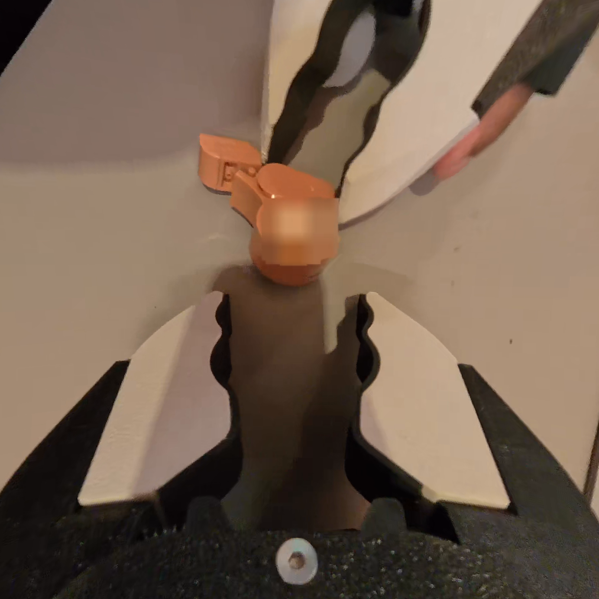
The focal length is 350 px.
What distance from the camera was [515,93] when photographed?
0.379ft

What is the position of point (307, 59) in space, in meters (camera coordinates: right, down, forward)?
(0.002, -0.078, 0.122)

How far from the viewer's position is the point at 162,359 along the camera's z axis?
0.296 feet

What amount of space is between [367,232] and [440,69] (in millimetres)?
66

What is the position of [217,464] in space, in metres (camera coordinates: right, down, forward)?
(-0.017, 0.033, 0.067)

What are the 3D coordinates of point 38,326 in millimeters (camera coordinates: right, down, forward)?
(-106, 12, 139)

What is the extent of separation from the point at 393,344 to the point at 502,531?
0.167ft

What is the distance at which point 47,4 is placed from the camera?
0.184 meters

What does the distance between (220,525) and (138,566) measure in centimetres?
1.3

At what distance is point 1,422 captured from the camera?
12.9 cm

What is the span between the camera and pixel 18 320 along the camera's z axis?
139 mm

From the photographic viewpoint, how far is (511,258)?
159 mm

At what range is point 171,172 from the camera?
16.0 centimetres

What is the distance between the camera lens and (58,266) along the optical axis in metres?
0.146

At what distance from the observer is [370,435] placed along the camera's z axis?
0.234ft

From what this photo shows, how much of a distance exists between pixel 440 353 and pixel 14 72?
22.0cm

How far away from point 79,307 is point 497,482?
153mm
